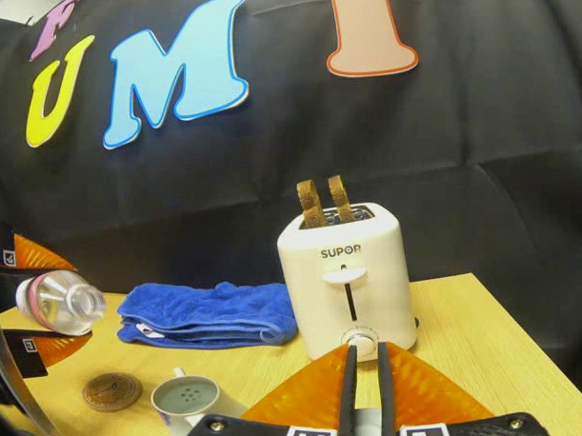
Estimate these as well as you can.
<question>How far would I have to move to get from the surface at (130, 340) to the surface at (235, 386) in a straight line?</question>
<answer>0.225 meters</answer>
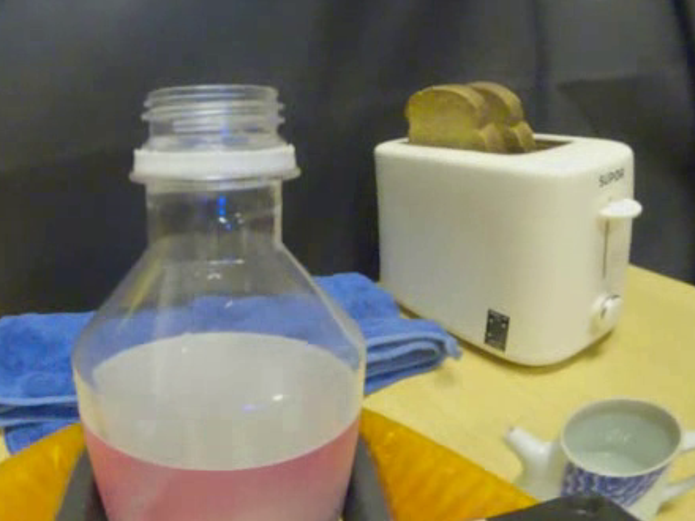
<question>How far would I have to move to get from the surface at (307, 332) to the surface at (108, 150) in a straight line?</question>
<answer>0.360 meters</answer>
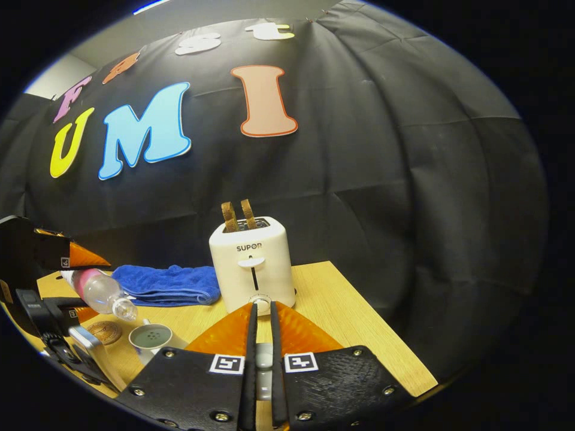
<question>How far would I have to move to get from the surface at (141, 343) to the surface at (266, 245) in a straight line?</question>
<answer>0.228 meters</answer>
